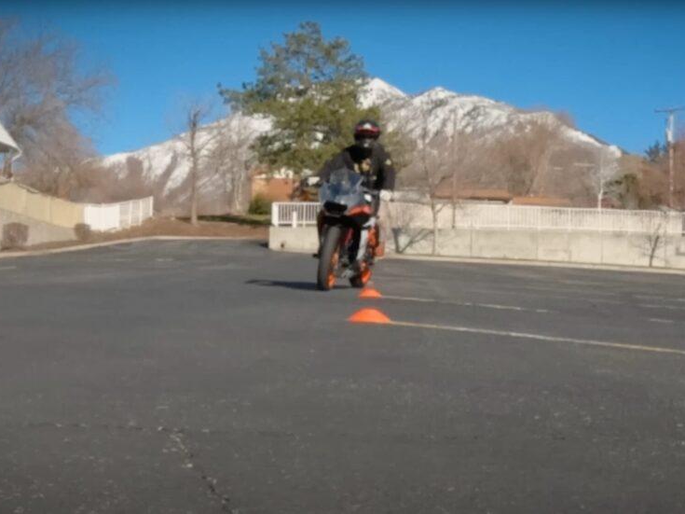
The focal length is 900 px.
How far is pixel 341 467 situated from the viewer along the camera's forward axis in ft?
12.4

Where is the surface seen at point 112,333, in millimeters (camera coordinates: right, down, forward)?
(-1788, 594, 6908)

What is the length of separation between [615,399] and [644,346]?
2.31 m

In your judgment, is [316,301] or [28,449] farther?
[316,301]

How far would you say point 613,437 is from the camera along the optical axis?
171 inches

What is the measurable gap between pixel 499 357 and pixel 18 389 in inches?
127

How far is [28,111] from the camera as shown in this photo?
171 feet

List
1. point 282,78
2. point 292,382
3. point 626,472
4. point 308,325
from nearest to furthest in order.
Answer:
point 626,472, point 292,382, point 308,325, point 282,78

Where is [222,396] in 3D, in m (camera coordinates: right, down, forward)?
(-0.65, 0.76, 4.87)

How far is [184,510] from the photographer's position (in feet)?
10.7

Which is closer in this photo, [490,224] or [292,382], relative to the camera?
[292,382]

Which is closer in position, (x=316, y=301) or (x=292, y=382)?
(x=292, y=382)

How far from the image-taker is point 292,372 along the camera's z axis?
18.1 feet

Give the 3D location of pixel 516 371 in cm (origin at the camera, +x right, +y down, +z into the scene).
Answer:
(112, 74, 585)

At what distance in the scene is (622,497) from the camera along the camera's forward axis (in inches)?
140

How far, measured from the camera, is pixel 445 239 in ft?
118

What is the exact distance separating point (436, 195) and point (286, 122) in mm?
8749

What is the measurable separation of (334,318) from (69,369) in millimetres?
3023

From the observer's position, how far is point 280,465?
3.79 meters

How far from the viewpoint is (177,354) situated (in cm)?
602

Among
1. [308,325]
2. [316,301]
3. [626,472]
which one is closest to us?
[626,472]

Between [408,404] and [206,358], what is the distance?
1656 millimetres

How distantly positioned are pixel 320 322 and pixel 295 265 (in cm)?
1238
